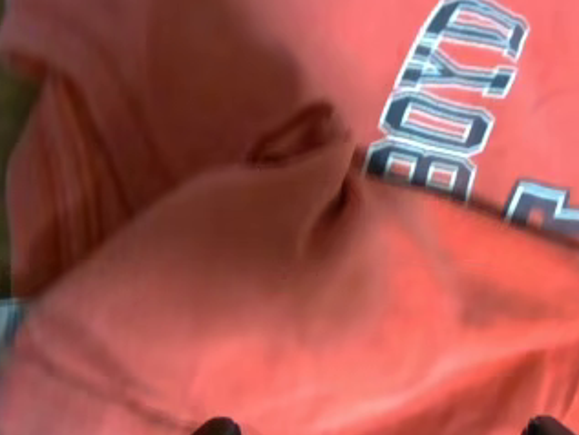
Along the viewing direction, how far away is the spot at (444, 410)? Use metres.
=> 0.200 m
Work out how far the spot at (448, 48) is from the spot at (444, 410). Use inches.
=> 5.4 in
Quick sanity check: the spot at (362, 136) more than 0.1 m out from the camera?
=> Yep
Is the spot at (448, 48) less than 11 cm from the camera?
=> Nope
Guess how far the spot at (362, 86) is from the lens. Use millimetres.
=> 219 mm
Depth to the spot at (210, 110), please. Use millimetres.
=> 202 mm
